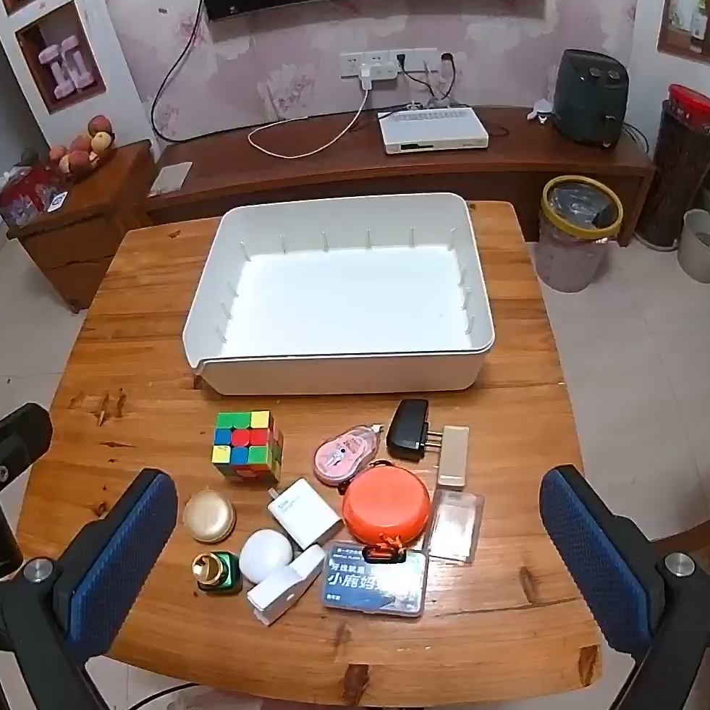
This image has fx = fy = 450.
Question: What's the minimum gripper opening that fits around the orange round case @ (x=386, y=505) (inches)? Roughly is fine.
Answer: 3 in.

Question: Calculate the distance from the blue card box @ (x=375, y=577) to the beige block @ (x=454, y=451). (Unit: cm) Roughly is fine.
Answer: 13 cm.

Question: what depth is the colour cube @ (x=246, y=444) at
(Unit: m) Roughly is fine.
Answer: 0.39 m.

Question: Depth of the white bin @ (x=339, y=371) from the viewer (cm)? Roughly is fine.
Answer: 43 cm.

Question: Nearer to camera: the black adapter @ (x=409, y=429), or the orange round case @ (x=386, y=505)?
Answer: The orange round case.

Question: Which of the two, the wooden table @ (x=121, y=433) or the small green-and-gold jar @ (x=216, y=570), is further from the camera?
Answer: The wooden table.

